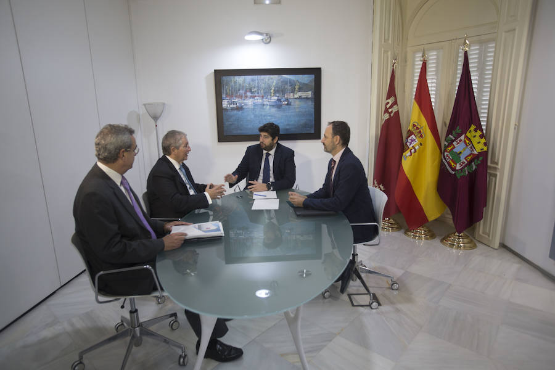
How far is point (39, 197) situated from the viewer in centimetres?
277

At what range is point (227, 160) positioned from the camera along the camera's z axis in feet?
15.3

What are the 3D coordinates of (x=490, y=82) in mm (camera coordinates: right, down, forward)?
(2375, -1137, 3617)

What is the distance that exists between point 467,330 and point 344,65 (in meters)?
3.45

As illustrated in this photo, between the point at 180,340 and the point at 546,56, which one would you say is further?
the point at 546,56

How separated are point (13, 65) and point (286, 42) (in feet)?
9.94

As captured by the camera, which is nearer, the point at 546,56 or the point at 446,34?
the point at 546,56

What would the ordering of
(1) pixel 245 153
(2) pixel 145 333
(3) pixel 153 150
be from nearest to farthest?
(2) pixel 145 333 < (1) pixel 245 153 < (3) pixel 153 150

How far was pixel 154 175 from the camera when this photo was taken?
2584 mm

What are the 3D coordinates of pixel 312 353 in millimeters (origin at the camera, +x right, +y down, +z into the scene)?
(233, 1123, 2168)

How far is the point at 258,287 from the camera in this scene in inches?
56.7

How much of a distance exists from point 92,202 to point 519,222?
3965mm

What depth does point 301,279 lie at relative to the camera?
1499mm

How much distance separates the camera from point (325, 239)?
1981mm

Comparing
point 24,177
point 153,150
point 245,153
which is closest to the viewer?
point 24,177

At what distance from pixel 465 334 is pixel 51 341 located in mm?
2952

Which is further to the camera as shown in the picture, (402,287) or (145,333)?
(402,287)

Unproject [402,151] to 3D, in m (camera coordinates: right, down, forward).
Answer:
(1.58, -0.43, 4.12)

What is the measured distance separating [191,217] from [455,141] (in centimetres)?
301

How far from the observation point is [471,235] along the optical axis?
405cm

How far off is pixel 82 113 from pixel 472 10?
14.7 feet

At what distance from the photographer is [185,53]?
4383mm

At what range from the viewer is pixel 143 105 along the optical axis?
4203mm
